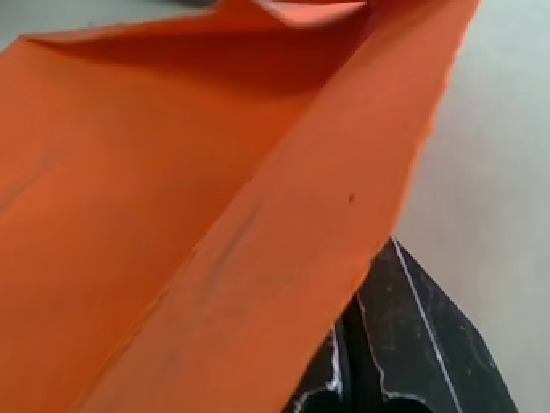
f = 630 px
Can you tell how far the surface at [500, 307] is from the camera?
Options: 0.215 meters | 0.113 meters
0.113 meters
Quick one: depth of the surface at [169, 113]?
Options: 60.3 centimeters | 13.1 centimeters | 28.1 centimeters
13.1 centimeters
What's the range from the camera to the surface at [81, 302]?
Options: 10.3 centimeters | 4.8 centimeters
10.3 centimeters
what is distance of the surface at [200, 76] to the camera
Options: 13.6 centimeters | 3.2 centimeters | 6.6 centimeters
13.6 centimeters
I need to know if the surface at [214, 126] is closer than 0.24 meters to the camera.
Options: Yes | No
Yes
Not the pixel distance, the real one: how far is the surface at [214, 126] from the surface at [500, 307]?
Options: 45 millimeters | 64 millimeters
64 millimeters
